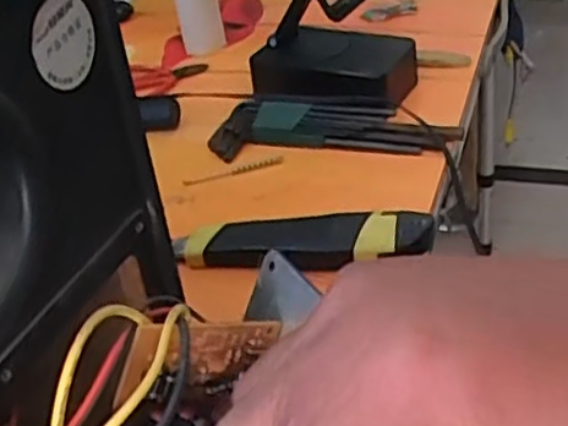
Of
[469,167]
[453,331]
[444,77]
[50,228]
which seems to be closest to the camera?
[453,331]

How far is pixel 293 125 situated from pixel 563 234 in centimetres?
87.6

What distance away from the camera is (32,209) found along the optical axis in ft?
0.704

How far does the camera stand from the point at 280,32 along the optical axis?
2.068 feet

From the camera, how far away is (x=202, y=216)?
0.535 metres

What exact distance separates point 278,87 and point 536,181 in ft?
3.185

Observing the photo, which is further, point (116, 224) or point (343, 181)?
point (343, 181)

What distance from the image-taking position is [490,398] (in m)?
0.120

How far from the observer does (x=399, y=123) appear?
1.807 ft

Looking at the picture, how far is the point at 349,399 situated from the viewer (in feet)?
0.413

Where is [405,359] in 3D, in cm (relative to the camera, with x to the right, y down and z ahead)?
(1.9, 2.3, 12.4)

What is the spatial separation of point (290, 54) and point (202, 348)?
1.368 ft

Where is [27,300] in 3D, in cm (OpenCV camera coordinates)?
(-7.0, 2.4, 21.9)

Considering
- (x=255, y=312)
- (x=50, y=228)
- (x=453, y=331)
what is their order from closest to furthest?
(x=453, y=331) < (x=50, y=228) < (x=255, y=312)

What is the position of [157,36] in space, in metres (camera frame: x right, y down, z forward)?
(-0.128, -0.179, 0.786)

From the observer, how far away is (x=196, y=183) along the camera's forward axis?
1.795 ft

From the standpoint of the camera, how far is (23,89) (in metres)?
0.208

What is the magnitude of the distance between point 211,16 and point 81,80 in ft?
1.719

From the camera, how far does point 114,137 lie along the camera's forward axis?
0.252 meters

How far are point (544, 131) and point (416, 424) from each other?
1.460 m

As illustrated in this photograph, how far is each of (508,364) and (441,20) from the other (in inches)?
25.22

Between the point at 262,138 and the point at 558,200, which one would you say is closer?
the point at 262,138

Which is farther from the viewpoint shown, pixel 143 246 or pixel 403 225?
pixel 403 225
